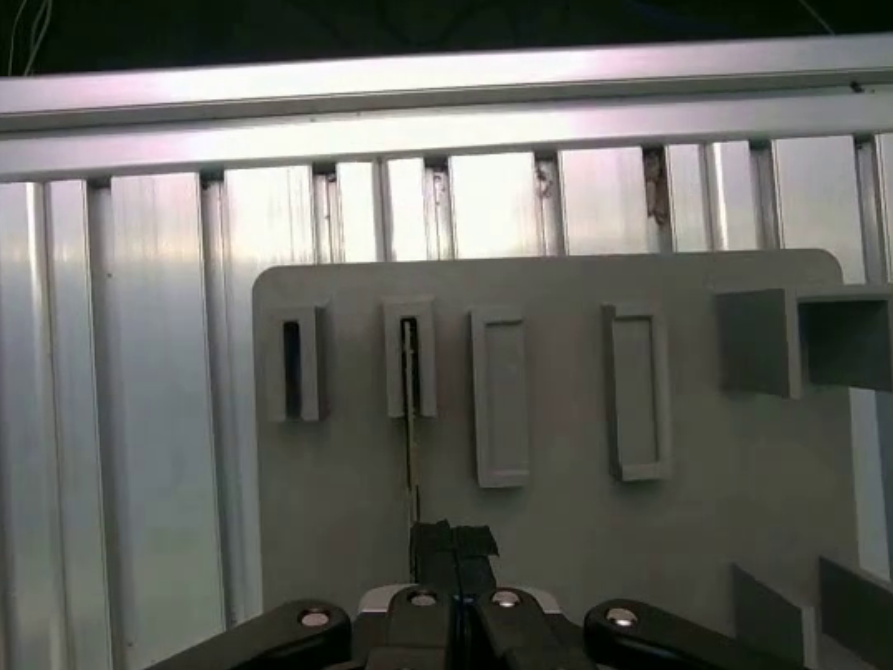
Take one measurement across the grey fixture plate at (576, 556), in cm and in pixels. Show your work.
Physical span ≈ 20.6 cm
Edge pixels: (260, 456), (849, 438)
Span in pixels = √((849 − 260)² + (456 − 438)²) = 589 px
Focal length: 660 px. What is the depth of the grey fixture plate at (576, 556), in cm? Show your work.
Distance = focal length × physical span ÷ span in pixels = 660 × 20.6 ÷ 589 = 23.1 cm
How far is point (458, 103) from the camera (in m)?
0.240
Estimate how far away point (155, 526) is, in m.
0.227
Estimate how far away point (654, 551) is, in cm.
22.4
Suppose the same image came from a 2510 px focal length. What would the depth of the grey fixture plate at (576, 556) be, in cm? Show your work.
Distance = focal length × physical span ÷ span in pixels = 2510 × 20.6 ÷ 589 = 87.8 cm
